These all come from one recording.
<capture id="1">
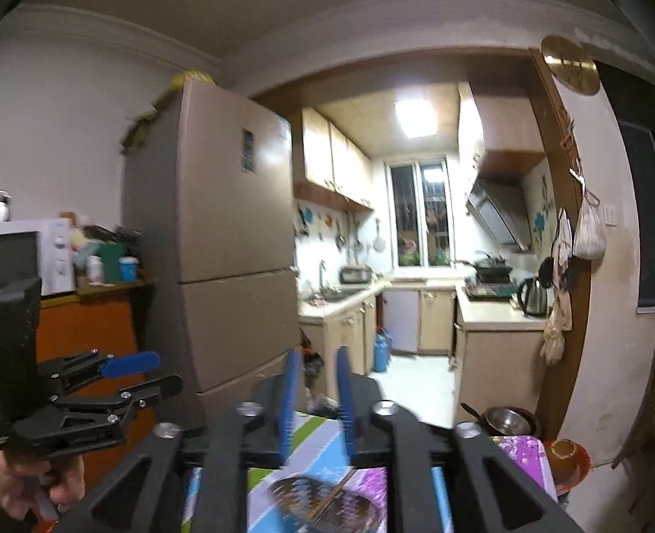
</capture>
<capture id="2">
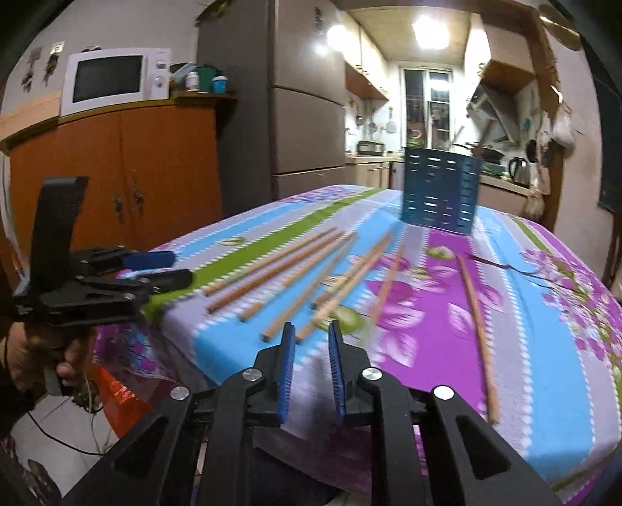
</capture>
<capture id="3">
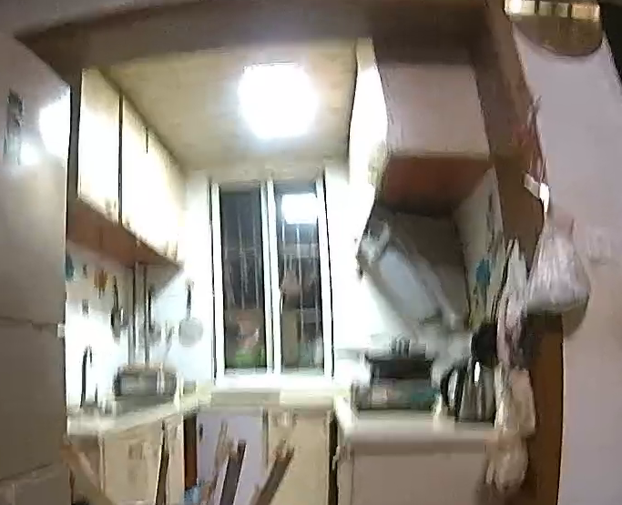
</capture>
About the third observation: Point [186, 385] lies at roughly 347.9 centimetres from the camera.
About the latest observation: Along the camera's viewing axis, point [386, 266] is 287.7 centimetres out.
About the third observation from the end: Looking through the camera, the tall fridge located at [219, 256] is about 82.1 centimetres away.
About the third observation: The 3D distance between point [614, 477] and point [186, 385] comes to 275.4 centimetres.
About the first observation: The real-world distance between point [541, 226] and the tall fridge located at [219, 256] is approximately 174.9 centimetres.
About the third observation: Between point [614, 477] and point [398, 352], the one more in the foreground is point [614, 477].
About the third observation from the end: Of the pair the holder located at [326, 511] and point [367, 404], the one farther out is the holder located at [326, 511].
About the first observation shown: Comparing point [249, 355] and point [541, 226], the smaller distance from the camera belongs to point [249, 355].
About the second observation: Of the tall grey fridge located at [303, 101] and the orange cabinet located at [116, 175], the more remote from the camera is the tall grey fridge.
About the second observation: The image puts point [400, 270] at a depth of 24.7 centimetres.
